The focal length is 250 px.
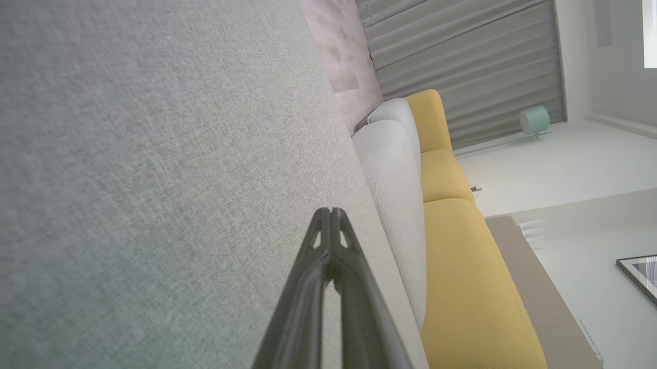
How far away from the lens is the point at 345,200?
0.296m

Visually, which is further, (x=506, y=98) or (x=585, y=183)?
(x=506, y=98)

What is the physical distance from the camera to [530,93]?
9.966 feet

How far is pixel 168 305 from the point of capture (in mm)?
108

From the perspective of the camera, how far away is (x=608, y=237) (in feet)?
5.126

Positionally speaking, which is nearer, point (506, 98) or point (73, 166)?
point (73, 166)

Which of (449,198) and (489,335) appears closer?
(489,335)

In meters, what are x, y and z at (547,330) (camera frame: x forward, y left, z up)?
(1.003, -0.916, -0.564)

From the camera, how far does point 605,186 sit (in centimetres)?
165.7

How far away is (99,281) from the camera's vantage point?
0.090 m

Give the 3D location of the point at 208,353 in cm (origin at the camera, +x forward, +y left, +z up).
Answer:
(11.9, 5.8, -7.7)

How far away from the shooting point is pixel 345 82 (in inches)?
72.79

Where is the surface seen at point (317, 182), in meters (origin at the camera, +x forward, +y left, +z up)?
(0.244, 0.011, 0.014)

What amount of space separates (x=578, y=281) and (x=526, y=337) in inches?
41.29

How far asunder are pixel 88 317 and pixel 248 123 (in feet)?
0.438

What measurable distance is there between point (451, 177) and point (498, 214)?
427 millimetres

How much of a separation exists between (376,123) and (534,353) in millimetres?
1211

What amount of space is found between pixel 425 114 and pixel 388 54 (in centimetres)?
122.4

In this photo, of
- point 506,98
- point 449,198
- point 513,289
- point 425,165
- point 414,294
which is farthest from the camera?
point 506,98

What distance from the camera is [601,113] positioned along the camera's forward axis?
2803 millimetres

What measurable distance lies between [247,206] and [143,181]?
5.9 cm

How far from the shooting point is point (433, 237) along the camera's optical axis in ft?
4.375

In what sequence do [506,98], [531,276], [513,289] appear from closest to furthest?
1. [513,289]
2. [531,276]
3. [506,98]
